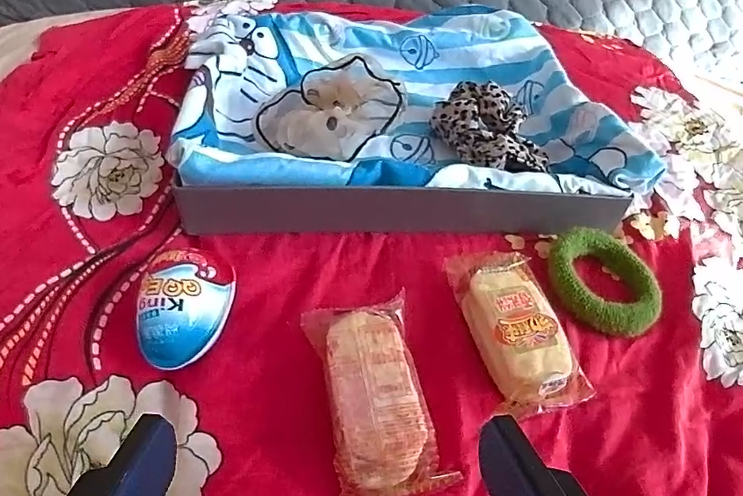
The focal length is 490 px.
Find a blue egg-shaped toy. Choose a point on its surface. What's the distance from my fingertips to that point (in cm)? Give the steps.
Where the fingertips would meet: pixel (331, 418), depth: about 13.1 cm
Blue egg-shaped toy: pixel (187, 286), depth: about 22.6 cm
Ahead = object depth - fingertip depth = 22.6 - 13.1 = 9.5 cm
Right of the fingertips: about -6.8 cm
Down from the fingertips: about -3.7 cm
Total distance = sqrt(ahead^2 + right^2 + down^2) = sqrt(9.5^2 + (-6.8)^2 + (-3.7)^2) = 12.3 cm
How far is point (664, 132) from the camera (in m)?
0.390
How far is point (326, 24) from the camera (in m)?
0.398
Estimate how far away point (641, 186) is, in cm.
27.9
